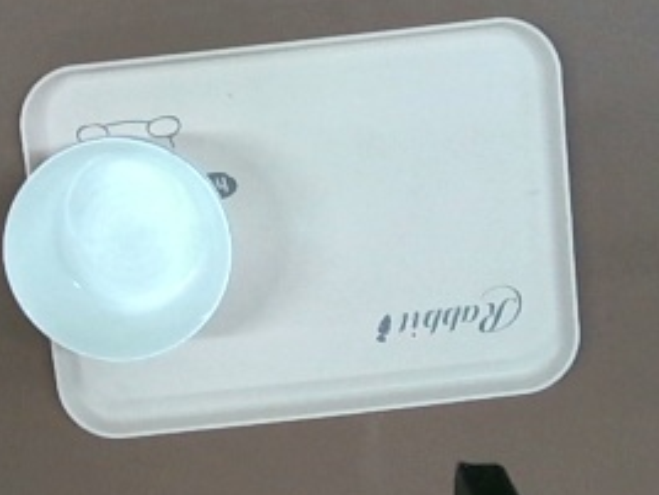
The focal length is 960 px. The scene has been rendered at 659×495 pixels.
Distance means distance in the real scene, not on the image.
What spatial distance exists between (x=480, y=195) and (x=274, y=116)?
0.127 metres

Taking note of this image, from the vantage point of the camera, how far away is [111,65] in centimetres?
51.9

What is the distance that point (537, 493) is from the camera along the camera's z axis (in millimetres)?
609

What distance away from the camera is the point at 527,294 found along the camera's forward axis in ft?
1.890

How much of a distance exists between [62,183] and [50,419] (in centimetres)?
15.2

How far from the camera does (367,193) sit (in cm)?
55.3

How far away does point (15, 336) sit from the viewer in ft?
1.820

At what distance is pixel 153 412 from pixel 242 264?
0.103 meters

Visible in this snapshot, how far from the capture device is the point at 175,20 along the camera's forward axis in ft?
1.704

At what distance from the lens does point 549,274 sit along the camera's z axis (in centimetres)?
57.4

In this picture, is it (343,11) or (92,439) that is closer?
(343,11)

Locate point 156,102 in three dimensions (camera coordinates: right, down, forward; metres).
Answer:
(-0.098, -0.082, 0.529)

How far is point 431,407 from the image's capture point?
58.9cm

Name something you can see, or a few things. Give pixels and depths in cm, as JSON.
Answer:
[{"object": "beige tray", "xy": [426, 163], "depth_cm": 55.2}]

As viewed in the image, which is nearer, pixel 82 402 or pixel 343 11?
pixel 343 11

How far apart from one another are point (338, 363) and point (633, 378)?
6.92 inches

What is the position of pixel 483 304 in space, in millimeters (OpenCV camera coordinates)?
(88, 31, 575)

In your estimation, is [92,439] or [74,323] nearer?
[74,323]
